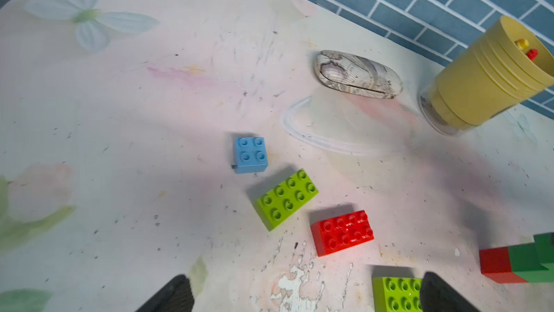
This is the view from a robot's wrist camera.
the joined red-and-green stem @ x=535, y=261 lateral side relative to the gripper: right
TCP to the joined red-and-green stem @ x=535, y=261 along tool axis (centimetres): 12
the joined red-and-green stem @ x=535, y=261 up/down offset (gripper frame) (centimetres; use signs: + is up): -15
